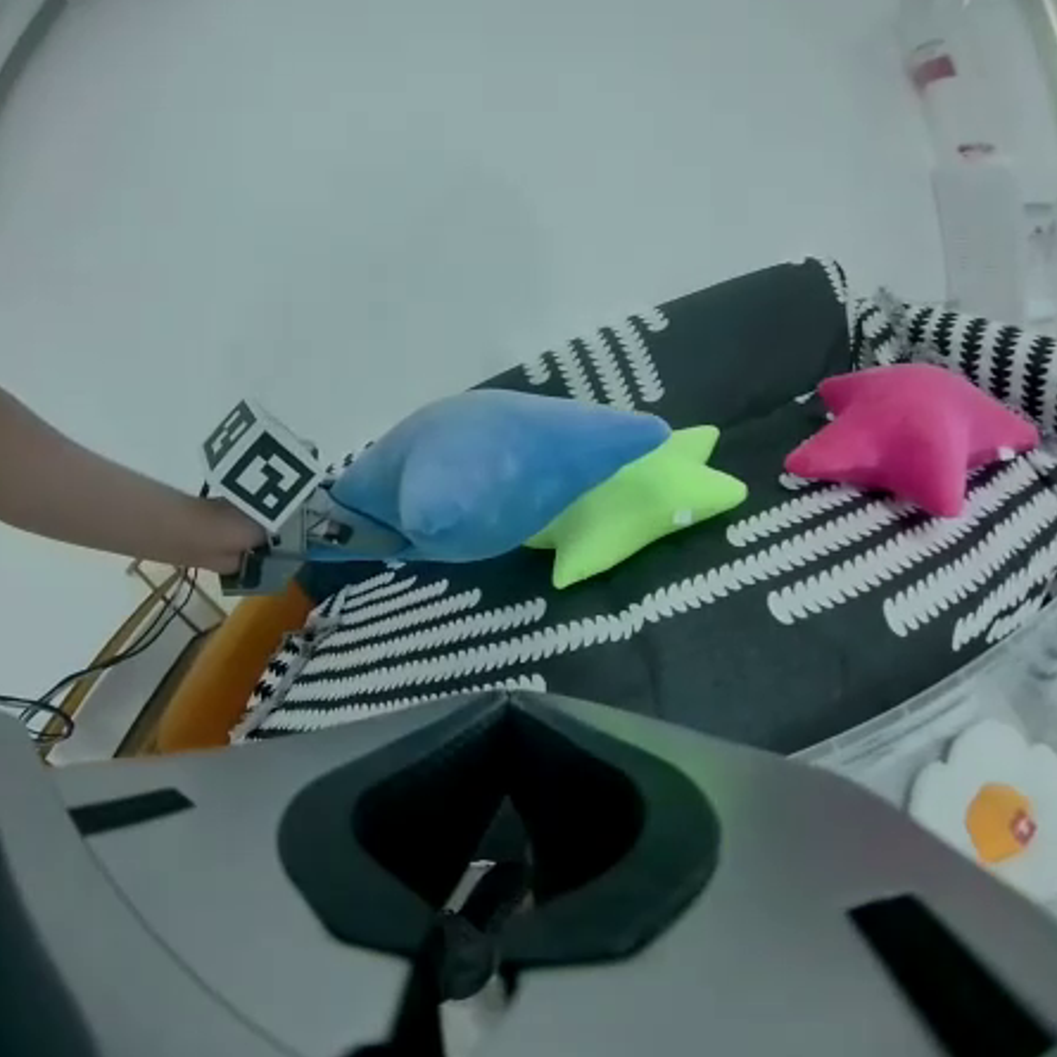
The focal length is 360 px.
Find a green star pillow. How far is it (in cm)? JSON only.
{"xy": [642, 504], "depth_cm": 46.4}
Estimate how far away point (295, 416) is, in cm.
80.9
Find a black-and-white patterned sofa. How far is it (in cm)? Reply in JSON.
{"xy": [713, 609], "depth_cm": 40.0}
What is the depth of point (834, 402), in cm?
45.0
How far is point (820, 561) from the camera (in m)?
0.367
